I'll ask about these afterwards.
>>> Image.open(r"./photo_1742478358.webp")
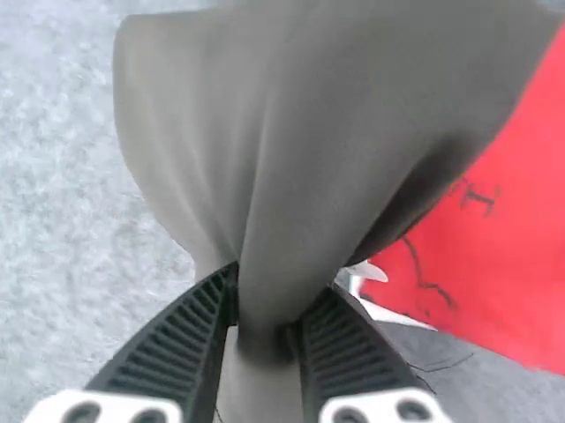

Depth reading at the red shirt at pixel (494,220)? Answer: roughly 22.7 centimetres
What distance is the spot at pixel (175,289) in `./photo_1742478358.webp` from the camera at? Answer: roughly 28.1 centimetres
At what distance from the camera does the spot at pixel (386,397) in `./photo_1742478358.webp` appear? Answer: roughly 7.6 centimetres
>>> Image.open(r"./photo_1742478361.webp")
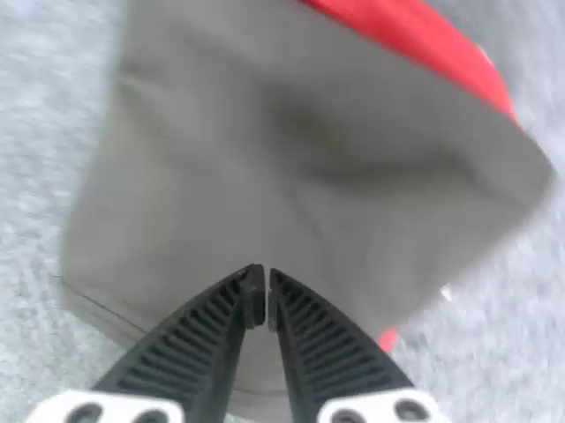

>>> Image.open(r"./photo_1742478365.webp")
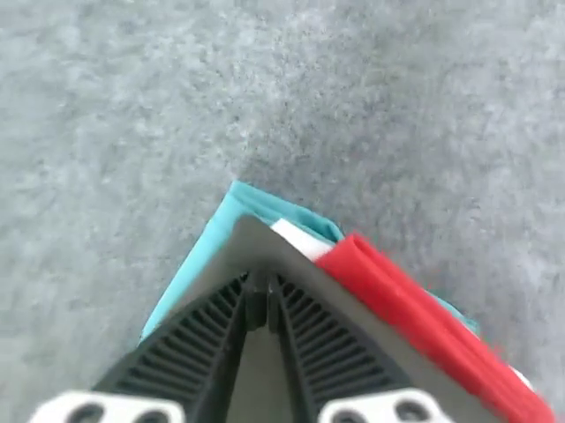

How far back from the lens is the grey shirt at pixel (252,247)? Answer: roughly 12.8 centimetres
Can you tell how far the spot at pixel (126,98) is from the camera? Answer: roughly 16.2 centimetres
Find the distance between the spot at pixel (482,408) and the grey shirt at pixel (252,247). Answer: roughly 8.5 centimetres
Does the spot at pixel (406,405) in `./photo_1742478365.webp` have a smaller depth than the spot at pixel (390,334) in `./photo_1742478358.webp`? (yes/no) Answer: yes
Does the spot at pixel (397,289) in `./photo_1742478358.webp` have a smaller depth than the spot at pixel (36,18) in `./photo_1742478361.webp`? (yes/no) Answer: no
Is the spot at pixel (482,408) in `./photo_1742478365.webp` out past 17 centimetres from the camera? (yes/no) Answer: no
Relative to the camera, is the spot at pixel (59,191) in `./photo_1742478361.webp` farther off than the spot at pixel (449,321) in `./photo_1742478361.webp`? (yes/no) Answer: no
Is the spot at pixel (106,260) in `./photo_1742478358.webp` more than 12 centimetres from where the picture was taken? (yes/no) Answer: yes
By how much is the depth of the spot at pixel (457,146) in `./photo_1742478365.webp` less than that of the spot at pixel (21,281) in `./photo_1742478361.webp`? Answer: 3.1 centimetres
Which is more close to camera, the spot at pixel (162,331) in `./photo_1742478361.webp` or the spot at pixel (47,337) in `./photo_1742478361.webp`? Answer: the spot at pixel (162,331) in `./photo_1742478361.webp`
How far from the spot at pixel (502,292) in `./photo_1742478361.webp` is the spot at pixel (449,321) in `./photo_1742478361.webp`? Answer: roughly 3.7 centimetres
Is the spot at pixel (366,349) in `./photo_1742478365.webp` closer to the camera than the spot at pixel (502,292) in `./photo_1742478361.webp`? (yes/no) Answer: yes
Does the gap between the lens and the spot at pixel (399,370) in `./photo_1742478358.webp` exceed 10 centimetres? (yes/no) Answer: no
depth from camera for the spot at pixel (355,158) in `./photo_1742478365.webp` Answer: roughly 18.3 centimetres
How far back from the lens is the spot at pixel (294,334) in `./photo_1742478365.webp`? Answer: roughly 10.0 centimetres
